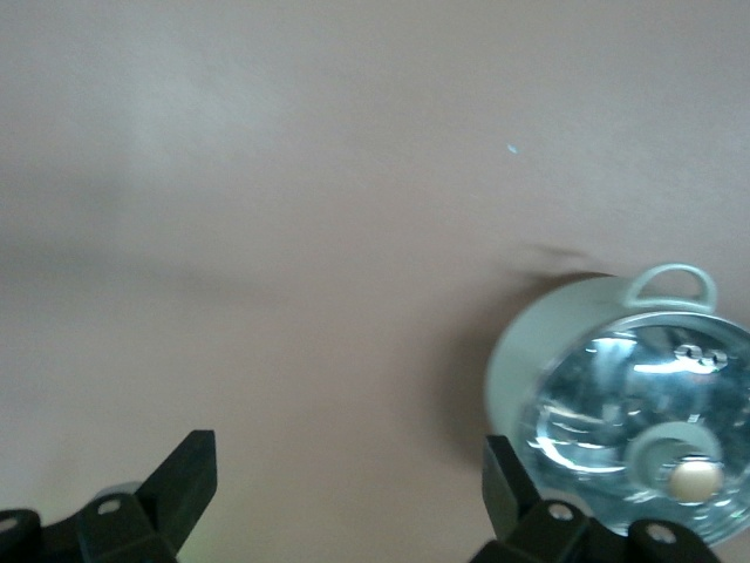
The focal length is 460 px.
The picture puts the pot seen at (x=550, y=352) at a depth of 0.39 m.
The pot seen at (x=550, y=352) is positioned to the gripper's right.
